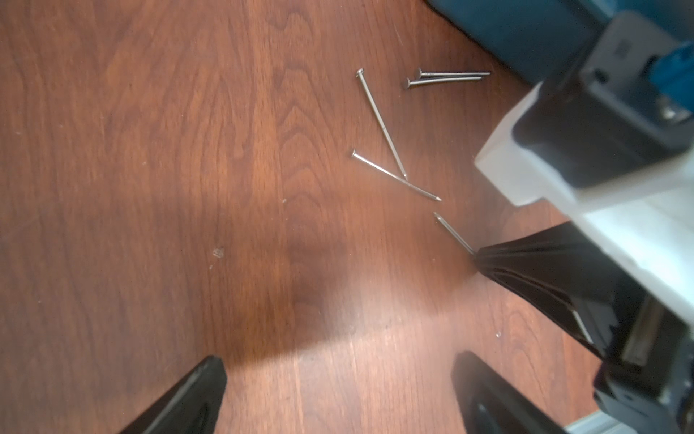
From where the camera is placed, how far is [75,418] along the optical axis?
0.371 feet

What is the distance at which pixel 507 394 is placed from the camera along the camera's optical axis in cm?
6.9

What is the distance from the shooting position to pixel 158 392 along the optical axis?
12.3 cm

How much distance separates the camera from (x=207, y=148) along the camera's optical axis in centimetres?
13.4

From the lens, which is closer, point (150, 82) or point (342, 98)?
point (150, 82)

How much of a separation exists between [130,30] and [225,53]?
0.045 m

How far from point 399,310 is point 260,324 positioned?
9.1 centimetres

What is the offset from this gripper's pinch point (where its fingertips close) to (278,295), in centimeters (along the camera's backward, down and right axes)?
(-4.8, -0.9, -3.8)

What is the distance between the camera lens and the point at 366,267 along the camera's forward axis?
16.1 centimetres

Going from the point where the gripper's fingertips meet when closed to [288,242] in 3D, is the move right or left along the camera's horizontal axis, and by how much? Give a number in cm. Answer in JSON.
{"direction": "left", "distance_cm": 3.3}

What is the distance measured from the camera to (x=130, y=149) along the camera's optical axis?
0.405ft

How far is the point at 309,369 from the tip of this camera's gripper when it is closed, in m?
0.065

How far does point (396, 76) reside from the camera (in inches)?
6.81

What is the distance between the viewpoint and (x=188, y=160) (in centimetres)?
13.1

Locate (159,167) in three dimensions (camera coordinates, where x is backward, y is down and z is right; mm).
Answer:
(-127, -26, -96)

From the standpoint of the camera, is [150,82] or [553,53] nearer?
[150,82]

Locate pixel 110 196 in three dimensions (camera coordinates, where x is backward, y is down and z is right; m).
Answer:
(-0.120, -0.011, -0.115)

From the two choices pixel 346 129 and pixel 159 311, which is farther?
pixel 346 129

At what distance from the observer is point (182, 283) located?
0.128 m

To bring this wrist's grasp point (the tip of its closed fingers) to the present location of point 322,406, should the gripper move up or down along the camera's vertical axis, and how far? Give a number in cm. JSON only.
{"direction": "down", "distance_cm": 5.7}

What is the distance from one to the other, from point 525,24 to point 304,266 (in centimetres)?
21.0

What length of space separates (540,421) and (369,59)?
0.613 feet

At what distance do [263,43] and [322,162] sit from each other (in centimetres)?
7.5

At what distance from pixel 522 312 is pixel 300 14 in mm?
266

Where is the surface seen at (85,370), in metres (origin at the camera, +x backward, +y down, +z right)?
(-0.115, 0.067, -0.122)
